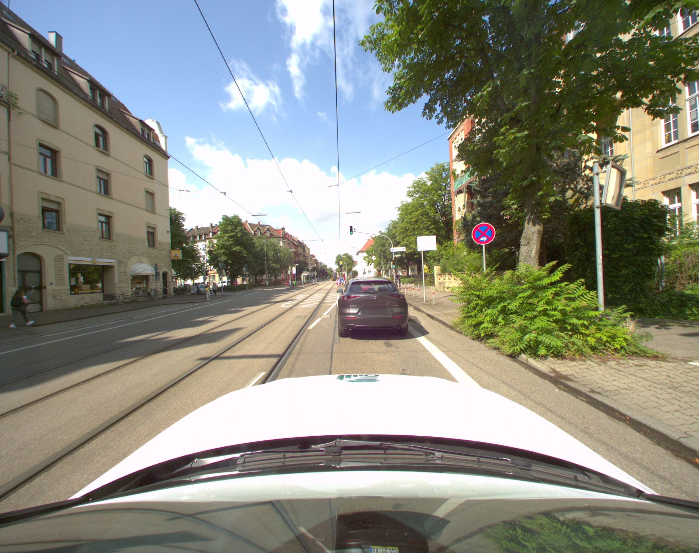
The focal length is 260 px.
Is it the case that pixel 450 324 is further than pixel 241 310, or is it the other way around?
pixel 241 310

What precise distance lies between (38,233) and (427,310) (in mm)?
23424

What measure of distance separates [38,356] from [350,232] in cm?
2157

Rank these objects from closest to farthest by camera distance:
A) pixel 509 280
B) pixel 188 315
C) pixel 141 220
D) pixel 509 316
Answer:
pixel 509 316, pixel 509 280, pixel 188 315, pixel 141 220

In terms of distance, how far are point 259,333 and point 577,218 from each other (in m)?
9.92

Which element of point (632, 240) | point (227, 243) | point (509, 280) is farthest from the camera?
point (227, 243)

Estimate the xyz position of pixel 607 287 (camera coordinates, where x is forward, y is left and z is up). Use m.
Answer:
(7.26, -7.05, -0.34)

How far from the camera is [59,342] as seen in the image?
7976mm

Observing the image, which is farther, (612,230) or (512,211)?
(612,230)

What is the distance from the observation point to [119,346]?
663cm

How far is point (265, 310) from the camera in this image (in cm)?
1290

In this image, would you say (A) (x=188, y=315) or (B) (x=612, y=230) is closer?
(B) (x=612, y=230)

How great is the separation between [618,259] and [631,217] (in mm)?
1088

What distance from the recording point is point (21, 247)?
15.1 meters

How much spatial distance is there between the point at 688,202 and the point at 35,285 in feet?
111

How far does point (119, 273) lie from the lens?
2182cm

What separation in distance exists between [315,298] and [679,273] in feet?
56.8

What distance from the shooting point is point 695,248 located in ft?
29.3

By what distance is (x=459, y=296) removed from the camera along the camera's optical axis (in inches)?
270

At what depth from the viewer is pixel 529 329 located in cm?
482

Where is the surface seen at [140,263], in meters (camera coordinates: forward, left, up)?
(24.18, 19.74, 1.02)

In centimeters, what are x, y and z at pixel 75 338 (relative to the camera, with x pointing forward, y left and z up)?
(867, 923, -208)

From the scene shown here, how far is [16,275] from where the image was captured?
1473cm
